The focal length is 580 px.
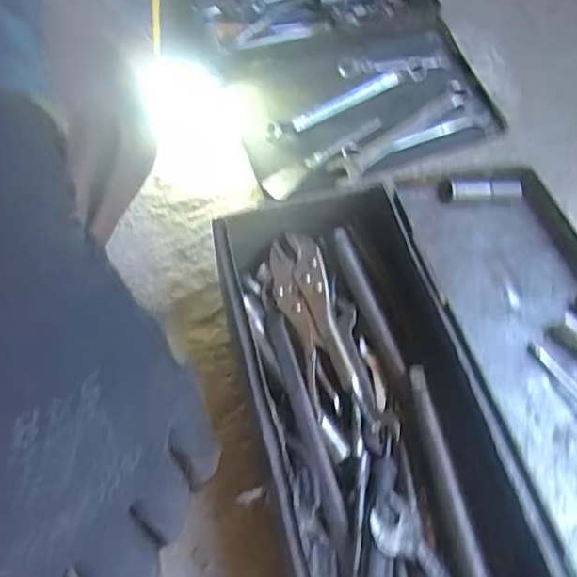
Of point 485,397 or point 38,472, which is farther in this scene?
point 485,397

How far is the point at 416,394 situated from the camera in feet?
1.496

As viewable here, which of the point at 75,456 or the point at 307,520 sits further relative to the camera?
the point at 307,520

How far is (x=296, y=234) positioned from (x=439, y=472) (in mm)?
245

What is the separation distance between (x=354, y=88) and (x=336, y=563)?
1.826 ft

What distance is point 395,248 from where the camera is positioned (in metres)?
0.566

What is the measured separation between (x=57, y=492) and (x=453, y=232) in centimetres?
43.5

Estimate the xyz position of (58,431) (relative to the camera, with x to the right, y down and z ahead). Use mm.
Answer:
(-60, 37, 159)

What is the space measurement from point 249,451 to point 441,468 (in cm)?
18.9

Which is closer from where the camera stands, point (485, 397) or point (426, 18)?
point (485, 397)

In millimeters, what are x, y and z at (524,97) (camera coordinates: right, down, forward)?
(315, -255, 746)

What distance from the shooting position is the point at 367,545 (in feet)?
1.388

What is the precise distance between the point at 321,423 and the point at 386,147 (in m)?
0.371

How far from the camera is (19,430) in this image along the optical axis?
153 mm

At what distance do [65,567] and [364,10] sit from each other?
0.834 m

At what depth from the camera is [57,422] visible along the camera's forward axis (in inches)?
6.26

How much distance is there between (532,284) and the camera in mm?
506

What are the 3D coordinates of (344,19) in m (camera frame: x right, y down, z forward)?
(0.081, -0.386, 0.803)

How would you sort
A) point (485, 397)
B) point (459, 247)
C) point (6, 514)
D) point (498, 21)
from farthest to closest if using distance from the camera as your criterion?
point (498, 21) → point (459, 247) → point (485, 397) → point (6, 514)

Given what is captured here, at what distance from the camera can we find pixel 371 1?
0.815 m

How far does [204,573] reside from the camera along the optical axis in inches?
19.90

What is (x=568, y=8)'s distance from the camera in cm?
81.9

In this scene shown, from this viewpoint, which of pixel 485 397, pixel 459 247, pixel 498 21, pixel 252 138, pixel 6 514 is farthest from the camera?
pixel 498 21
